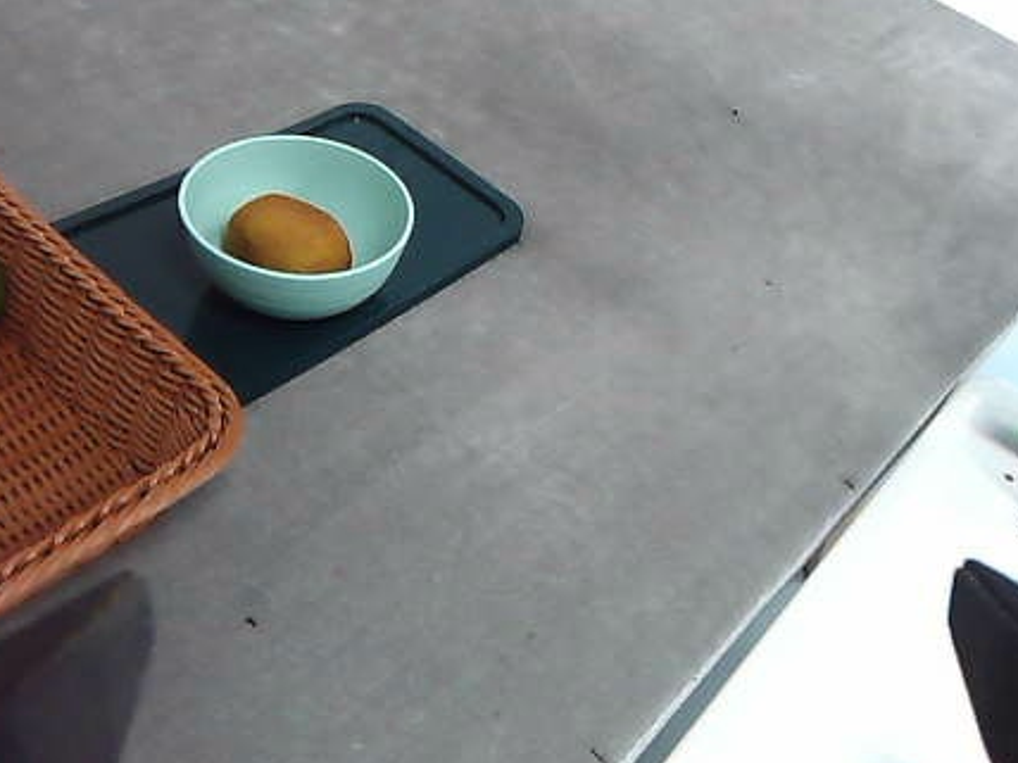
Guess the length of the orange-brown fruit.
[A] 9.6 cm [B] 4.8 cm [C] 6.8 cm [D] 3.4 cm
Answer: [C] 6.8 cm
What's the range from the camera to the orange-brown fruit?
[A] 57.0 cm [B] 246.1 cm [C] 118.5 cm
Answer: [A] 57.0 cm
